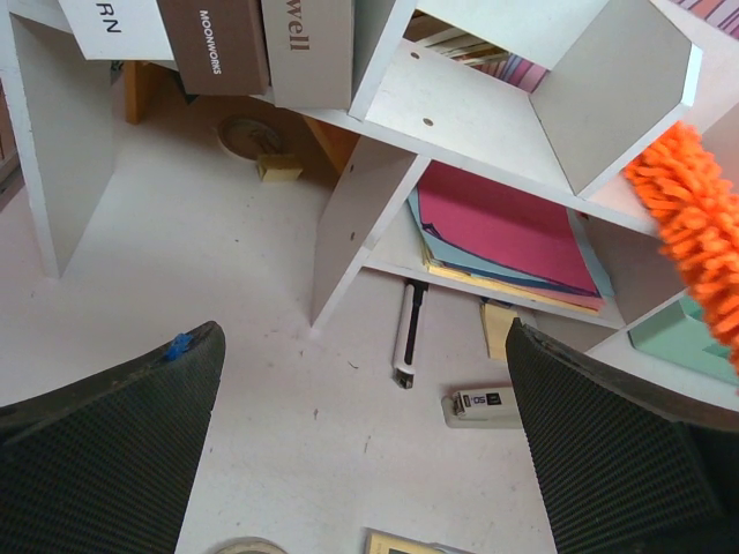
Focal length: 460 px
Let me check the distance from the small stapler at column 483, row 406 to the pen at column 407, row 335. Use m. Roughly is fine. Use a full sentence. distance from the small stapler at column 483, row 406 to the pen at column 407, row 335 is roughly 0.11 metres
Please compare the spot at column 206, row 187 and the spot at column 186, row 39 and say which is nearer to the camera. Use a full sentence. In this photo, of the spot at column 206, row 187 and the spot at column 186, row 39, the one closer to the camera is the spot at column 186, row 39.
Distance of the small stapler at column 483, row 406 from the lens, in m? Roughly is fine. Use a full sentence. Along the camera's viewing axis, the small stapler at column 483, row 406 is 0.46 metres out.
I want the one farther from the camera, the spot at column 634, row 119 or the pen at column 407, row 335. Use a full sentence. Given the spot at column 634, row 119 and the pen at column 407, row 335, the farther one from the lens is the pen at column 407, row 335.
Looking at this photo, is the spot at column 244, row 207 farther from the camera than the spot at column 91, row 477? yes
